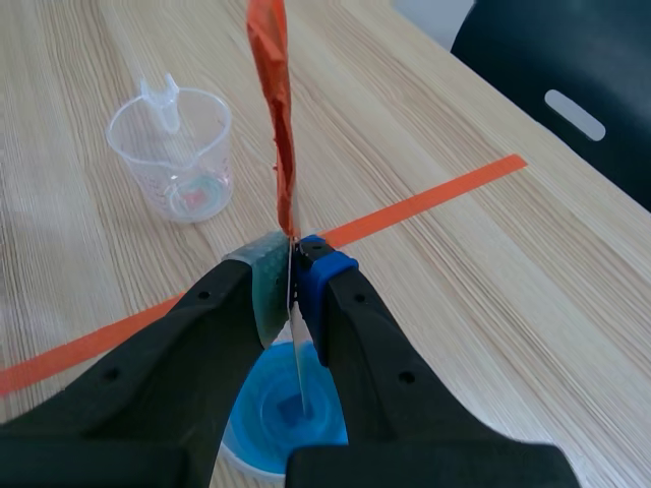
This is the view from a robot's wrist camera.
### In this picture, how far from the camera is the surface at (388, 125)?
The camera is 44.8 centimeters from the surface at (388, 125).

### The surface at (52, 248) — depth?
It's roughly 33.9 centimeters from the lens.

### Judging by depth only, is the surface at (578, 336) nearer to the viewer than the surface at (51, 36)? Answer yes or no.
Yes.

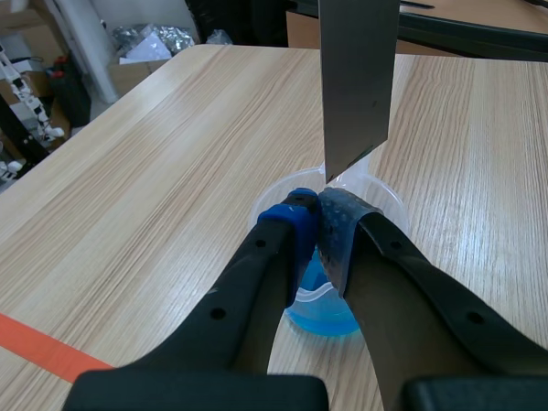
### In this picture, how far from the camera is the surface at (307, 133)?
The camera is 42.8 centimeters from the surface at (307, 133).

### The surface at (69, 152) — depth?
It's roughly 46.5 centimeters from the lens.

### Judging by depth only, is the surface at (285, 183) nearer to the viewer than the surface at (12, 5)? Answer yes or no.
Yes.

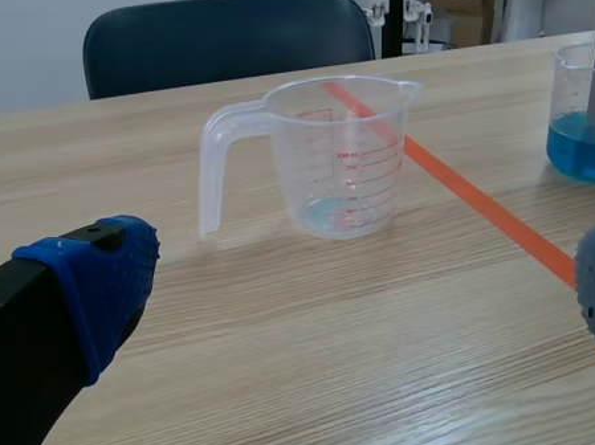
### In this picture, how far from the camera is the surface at (44, 191)?
The camera is 43.7 centimeters from the surface at (44, 191).

### The surface at (394, 296) — depth?
It's roughly 29.1 centimeters from the lens.

### Judging by depth only, is the surface at (373, 306) nearer to the viewer than the surface at (439, 110)? Answer yes or no.
Yes.

